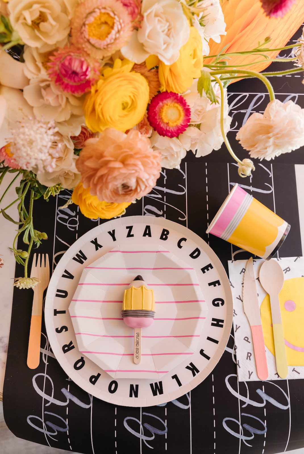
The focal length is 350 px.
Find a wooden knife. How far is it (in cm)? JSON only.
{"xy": [254, 319], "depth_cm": 47.0}
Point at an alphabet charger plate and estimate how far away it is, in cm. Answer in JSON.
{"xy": [171, 327], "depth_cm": 45.7}
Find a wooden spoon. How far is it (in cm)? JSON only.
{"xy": [274, 289], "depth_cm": 47.4}
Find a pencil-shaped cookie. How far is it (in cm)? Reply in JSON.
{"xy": [138, 310], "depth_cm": 43.3}
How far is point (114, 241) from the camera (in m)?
0.487
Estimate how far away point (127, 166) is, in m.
0.214
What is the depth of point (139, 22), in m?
0.230
